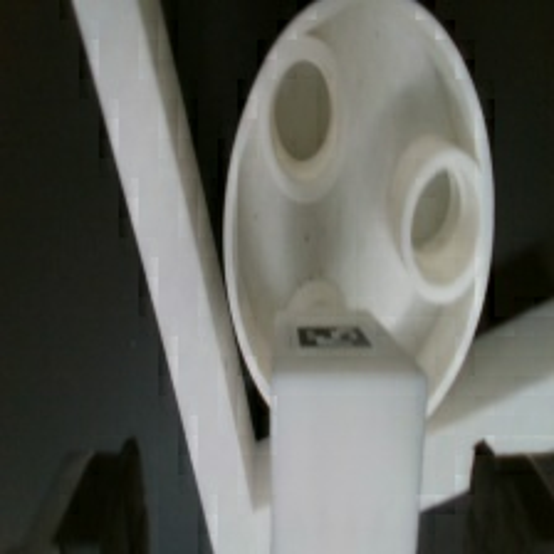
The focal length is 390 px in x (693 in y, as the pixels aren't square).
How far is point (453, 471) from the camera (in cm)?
16.5
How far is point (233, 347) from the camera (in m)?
0.175
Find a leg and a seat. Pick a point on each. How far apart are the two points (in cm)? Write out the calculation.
Leg: at (347, 458), depth ≈ 9.0 cm
Seat: at (347, 199), depth ≈ 16.5 cm
Difference across the image ≈ 4.4 cm
Depth difference = 16.5 − 9.0 = 7.5 cm
Straight-line distance = √(difference across the image² + depth difference²) = √(4.4² + 7.5²) = 8.7 cm
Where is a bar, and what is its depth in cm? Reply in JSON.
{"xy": [174, 248], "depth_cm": 14.5}
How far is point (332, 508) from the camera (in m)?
0.092
